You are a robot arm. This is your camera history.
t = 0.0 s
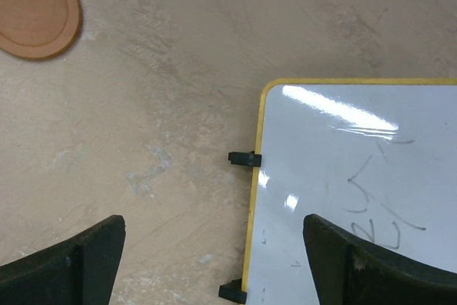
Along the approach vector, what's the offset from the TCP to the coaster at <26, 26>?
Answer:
About 20.7 cm
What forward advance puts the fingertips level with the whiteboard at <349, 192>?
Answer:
About 9.5 cm
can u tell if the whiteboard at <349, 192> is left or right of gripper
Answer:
Right
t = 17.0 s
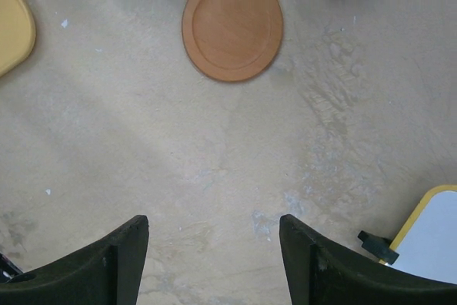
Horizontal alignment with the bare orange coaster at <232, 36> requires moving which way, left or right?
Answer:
Right
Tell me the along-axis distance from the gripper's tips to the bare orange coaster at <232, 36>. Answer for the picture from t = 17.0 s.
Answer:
About 19.2 cm
